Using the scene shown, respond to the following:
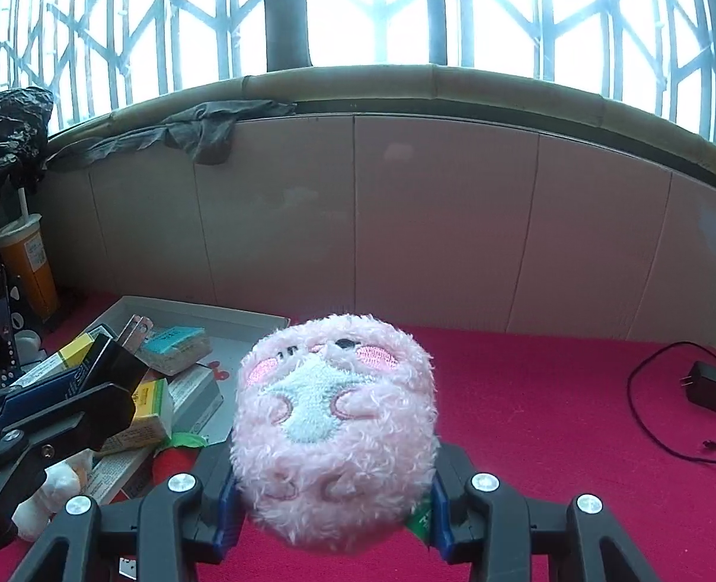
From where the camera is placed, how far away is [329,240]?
0.426 meters

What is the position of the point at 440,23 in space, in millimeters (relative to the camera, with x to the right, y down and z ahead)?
(124, -387, 416)

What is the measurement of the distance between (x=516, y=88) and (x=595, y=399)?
0.355 m

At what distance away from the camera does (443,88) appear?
1.154ft

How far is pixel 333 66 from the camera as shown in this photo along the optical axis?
1.178ft

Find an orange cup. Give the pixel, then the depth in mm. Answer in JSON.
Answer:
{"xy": [28, 265], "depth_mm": 371}

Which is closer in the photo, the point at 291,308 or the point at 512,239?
the point at 512,239

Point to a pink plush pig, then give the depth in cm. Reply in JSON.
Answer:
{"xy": [335, 427], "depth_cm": 8.0}

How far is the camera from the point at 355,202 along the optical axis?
1.314 feet

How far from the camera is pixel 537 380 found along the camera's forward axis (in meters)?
0.366

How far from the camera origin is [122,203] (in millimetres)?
435

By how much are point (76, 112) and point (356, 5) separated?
25.63 inches

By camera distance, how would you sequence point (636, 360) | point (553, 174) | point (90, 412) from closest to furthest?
point (90, 412), point (553, 174), point (636, 360)

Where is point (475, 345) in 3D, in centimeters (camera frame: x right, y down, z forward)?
(14.3, 6.3, 42.4)

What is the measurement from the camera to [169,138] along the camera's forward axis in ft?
1.248

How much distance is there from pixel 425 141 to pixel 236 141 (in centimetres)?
20.9

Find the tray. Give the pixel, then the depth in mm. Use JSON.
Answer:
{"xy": [219, 321], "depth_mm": 415}

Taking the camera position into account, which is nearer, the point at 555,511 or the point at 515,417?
the point at 555,511

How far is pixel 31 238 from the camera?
0.370 m

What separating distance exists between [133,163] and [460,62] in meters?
0.504
